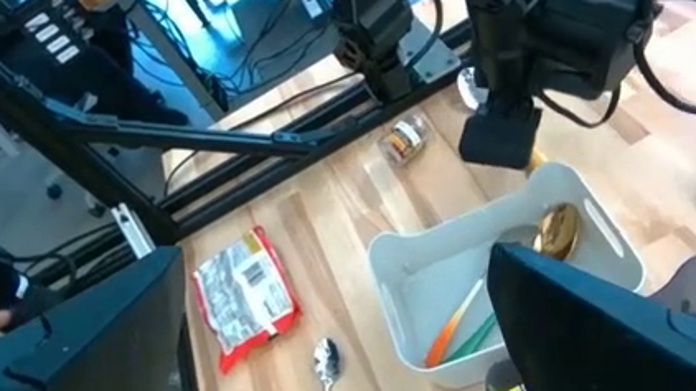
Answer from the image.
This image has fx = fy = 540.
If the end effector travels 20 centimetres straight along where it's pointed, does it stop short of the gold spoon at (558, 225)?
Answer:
Yes
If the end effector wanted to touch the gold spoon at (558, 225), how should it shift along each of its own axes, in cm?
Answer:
right by 22.4 / down by 14.9 / forward by 34.1
